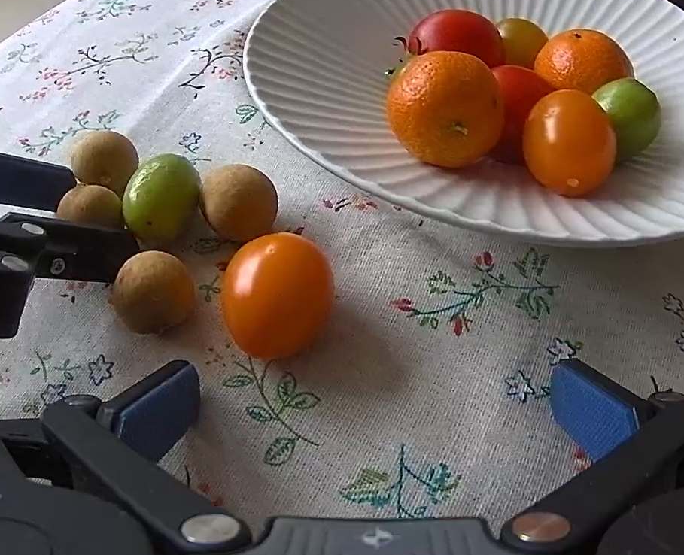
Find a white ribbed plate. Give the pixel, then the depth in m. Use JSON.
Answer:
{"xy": [327, 39], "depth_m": 0.215}

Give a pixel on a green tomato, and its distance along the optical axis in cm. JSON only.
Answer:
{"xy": [162, 195], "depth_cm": 17.4}

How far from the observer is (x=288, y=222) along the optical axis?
194mm

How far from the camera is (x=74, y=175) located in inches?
7.53

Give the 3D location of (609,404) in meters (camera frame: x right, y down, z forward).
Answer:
(0.050, 0.025, 0.097)

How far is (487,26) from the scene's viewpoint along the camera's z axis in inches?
7.92

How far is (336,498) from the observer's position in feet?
0.442

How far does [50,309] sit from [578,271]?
17.7cm

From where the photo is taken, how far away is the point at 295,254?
15.1 cm

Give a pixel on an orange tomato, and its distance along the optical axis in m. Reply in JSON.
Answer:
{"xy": [276, 292], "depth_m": 0.145}

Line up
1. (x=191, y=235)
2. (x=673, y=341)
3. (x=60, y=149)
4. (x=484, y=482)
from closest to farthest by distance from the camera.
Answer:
(x=484, y=482) → (x=673, y=341) → (x=191, y=235) → (x=60, y=149)

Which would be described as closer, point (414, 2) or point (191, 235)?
point (191, 235)

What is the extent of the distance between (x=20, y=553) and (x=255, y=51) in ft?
0.588

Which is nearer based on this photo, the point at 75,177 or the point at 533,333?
the point at 533,333

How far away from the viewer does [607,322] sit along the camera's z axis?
0.525 feet

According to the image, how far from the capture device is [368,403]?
0.150 m

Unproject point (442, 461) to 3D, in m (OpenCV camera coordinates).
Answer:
(0.025, 0.048, 0.138)

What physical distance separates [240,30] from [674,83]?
0.700ft

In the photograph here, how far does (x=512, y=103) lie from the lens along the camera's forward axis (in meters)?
0.178

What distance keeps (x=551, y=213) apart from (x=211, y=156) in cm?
13.6
